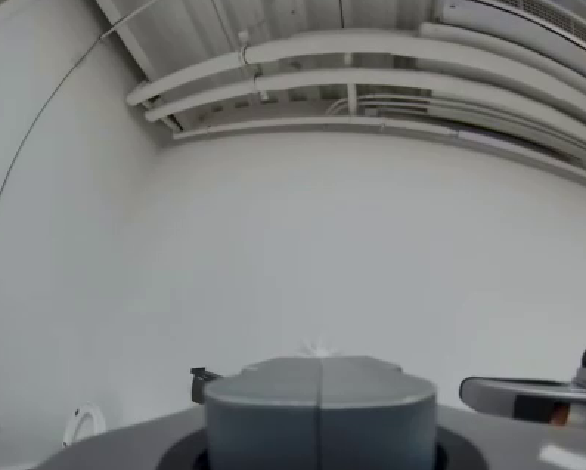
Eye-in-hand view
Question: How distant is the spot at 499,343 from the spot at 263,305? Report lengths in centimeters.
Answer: 99.9

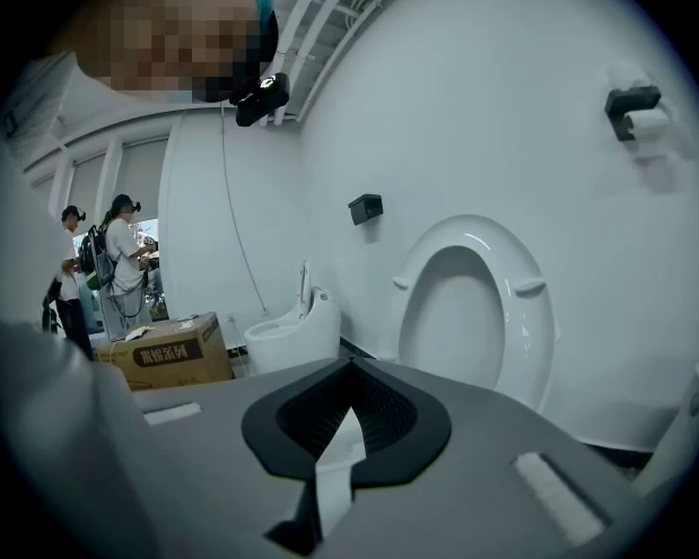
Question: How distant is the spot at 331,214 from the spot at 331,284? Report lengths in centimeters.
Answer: 58.8

